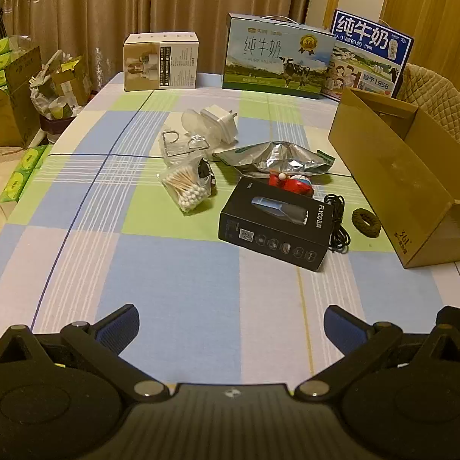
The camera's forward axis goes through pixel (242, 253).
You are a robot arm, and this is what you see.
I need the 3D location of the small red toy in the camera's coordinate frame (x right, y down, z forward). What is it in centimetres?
(8.1, -7.5, 37.3)

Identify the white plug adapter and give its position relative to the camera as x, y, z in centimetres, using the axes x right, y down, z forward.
(-1.6, -19.1, 43.4)

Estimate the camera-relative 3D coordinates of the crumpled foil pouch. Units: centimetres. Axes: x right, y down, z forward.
(7.0, -12.4, 42.5)

